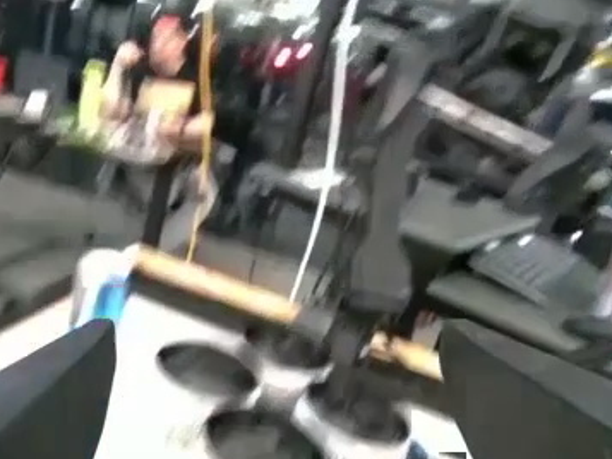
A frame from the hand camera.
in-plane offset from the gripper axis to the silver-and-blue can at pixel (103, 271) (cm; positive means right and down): [-12.4, 14.4]
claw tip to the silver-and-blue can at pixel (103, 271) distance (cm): 42.5
